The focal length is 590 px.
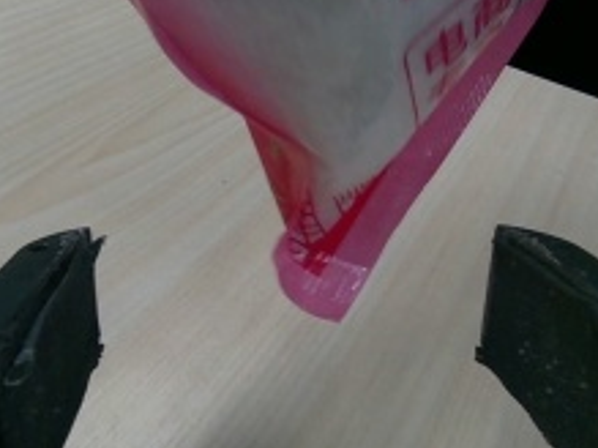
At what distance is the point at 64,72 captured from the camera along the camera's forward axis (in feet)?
0.868

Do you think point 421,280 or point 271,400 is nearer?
point 271,400

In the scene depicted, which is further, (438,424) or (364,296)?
(364,296)

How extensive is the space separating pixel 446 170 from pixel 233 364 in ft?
0.462

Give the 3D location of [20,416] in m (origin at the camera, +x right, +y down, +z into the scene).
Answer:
(-0.033, 0.022, 0.066)

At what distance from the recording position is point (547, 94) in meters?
0.331

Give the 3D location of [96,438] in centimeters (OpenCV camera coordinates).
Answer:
(-4.9, 5.2, 14.1)

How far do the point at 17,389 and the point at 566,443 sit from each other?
71 mm

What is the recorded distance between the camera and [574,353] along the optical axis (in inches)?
3.16

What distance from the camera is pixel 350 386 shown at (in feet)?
0.548

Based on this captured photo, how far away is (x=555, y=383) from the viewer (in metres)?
0.085

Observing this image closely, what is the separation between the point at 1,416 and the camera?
0.208 feet

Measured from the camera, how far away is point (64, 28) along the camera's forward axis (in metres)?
0.297

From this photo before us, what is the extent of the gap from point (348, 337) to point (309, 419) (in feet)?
0.103

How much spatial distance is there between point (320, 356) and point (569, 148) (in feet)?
0.607

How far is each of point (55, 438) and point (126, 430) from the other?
0.070 metres

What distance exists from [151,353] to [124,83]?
0.151 meters

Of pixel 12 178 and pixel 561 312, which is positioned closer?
pixel 561 312

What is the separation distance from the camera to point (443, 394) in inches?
6.76

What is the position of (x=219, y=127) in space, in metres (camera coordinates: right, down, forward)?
(-0.035, -0.042, 0.255)

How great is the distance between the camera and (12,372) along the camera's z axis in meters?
0.066

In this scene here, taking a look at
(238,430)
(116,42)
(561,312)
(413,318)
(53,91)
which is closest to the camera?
(561,312)

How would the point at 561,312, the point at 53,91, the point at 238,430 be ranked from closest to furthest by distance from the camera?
the point at 561,312, the point at 238,430, the point at 53,91
